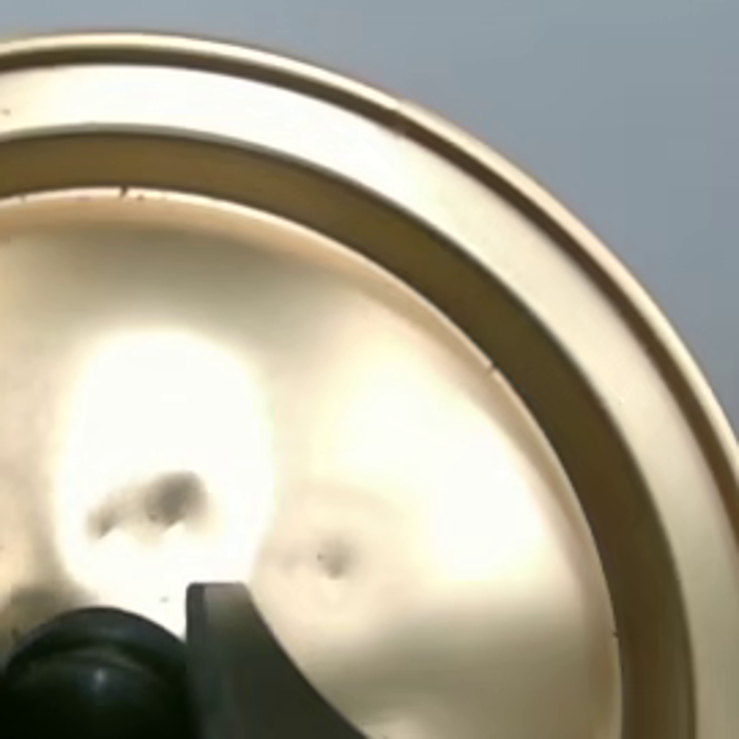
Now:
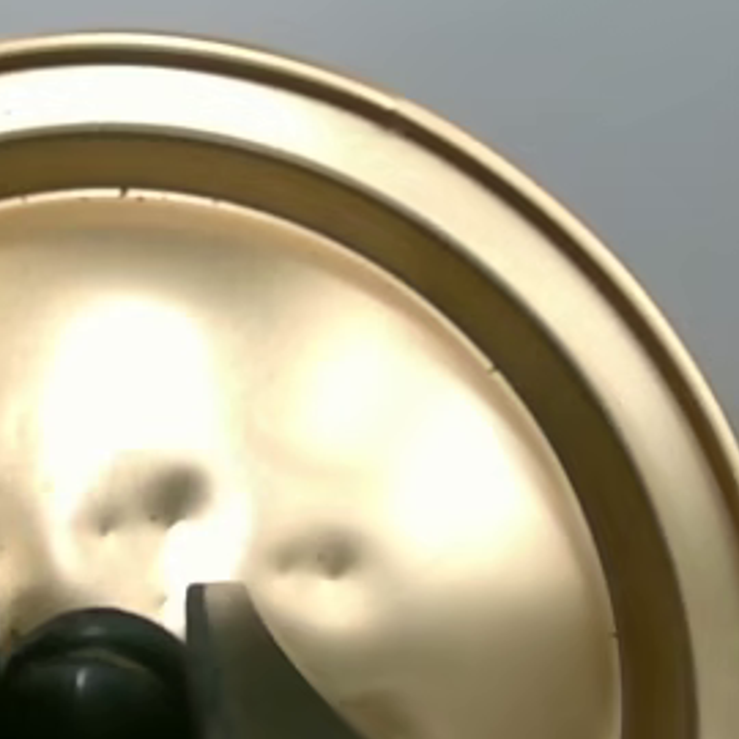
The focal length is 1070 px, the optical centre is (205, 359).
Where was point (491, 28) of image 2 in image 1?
[398, 87]
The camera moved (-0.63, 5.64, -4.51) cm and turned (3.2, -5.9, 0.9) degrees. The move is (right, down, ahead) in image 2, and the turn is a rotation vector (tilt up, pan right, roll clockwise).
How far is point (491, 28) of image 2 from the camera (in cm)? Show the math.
In image 1: (398, 87)
Lens distortion: small
With the camera's turn undone = (398, 87) rotated by (-3.2, 5.9, -0.9) degrees = (507, 140)
Disparity in y = 140 - 28 = 112 px
Pixels from centre = 140 - 359 = -219 px
Depth = (focal length × move down - pixels from centre × move ahead) / disparity = (1070 × 5.64 - (-219) × (-4.51)) / 112 = (6034.8 - 987.69) / 112 = 5047.11 / 112 = 45.1 cm
